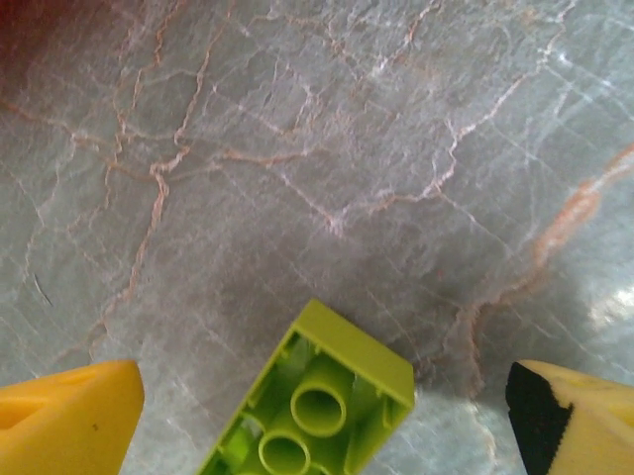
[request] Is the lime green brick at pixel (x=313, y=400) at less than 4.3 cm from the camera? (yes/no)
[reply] No
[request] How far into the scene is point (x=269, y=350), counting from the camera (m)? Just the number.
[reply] 0.114
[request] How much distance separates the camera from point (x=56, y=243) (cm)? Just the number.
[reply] 12.5
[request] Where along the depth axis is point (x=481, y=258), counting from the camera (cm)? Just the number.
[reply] 9.6
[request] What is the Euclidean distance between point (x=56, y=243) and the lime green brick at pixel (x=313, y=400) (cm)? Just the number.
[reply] 9.6
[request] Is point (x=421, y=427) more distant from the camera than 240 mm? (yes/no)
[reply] No
